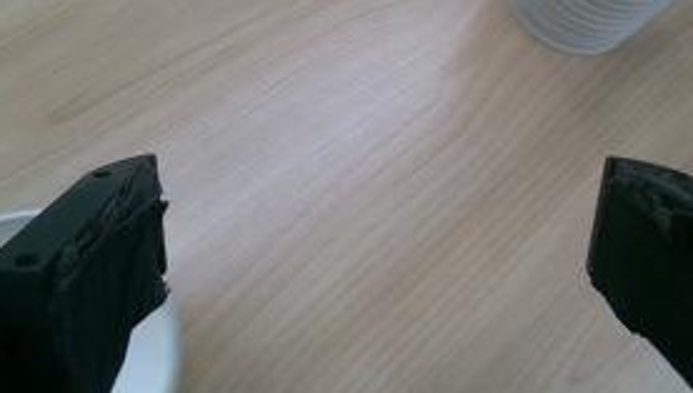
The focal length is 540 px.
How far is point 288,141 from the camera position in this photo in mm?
239

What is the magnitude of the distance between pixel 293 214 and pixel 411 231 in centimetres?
5.1

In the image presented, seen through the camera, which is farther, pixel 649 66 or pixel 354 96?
pixel 649 66

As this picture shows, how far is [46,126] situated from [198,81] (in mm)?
67

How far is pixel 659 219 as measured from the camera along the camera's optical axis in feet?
0.236

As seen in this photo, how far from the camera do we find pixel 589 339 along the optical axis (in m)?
0.237

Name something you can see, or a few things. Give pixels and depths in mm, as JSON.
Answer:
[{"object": "cup", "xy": [136, 376], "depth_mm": 185}]

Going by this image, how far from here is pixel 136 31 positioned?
0.241 meters

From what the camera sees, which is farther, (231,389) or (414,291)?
(414,291)

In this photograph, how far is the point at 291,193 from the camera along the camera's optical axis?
23.2 cm

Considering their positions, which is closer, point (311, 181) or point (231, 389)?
point (231, 389)

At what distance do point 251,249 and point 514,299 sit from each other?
11.3 centimetres

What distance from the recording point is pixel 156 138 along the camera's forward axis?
22.8cm

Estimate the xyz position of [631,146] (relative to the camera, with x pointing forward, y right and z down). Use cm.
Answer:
(26.8, 13.8, -2.5)

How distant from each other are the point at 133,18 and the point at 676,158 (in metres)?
0.268

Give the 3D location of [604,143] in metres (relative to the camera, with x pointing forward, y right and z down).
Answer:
(0.266, 0.124, -0.026)

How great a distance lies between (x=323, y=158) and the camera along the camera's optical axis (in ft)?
0.785

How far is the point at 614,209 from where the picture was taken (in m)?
0.079
